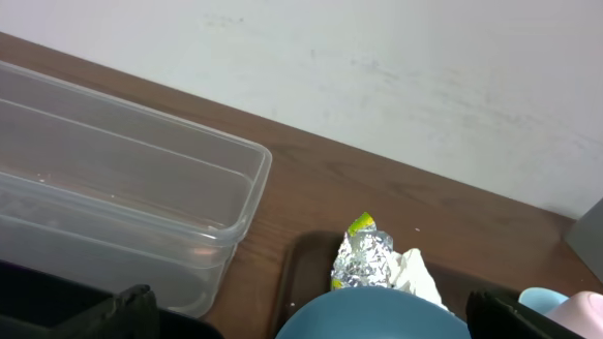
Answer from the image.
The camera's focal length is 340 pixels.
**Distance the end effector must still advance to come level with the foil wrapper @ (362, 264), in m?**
About 0.184 meters, forward only.

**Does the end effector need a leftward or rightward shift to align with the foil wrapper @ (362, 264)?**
My answer: right.

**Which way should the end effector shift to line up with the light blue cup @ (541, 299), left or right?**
For the light blue cup @ (541, 299), it's right.

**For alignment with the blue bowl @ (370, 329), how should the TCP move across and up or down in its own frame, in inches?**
The alignment correction needed for the blue bowl @ (370, 329) in the tool frame is 1.9 inches to the right and 6.0 inches down.

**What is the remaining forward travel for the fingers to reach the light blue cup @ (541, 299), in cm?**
18.4 centimeters forward.

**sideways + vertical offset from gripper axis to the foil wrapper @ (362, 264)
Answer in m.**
The alignment correction needed for the foil wrapper @ (362, 264) in the gripper frame is 0.047 meters to the right and 0.134 meters down.

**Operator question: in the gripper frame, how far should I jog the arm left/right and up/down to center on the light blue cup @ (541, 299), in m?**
The gripper should go 0.233 meters to the right and 0.179 meters down.

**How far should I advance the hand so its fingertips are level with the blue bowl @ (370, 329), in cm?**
Close to 12.5 centimeters.

